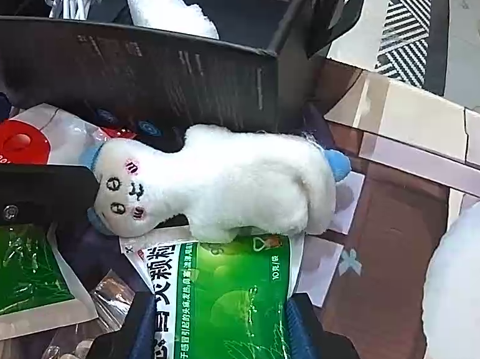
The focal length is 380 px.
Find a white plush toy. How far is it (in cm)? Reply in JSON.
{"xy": [229, 182], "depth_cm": 10.9}
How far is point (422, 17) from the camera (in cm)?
71.7
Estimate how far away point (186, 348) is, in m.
0.11
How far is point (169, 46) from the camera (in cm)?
9.5
